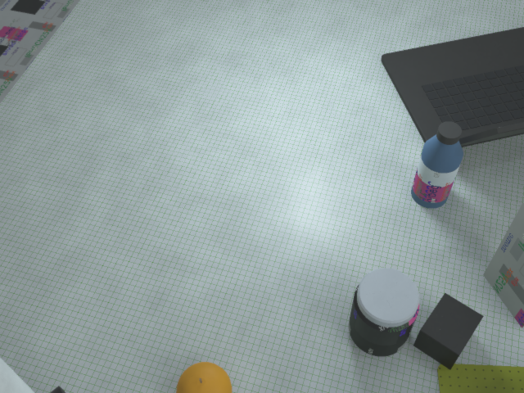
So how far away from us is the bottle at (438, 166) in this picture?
The camera is separated from the bottle at (438, 166) by 814 mm.
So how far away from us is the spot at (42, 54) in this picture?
The camera is separated from the spot at (42, 54) by 1123 mm.
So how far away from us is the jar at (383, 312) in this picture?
The camera is separated from the jar at (383, 312) by 687 mm.
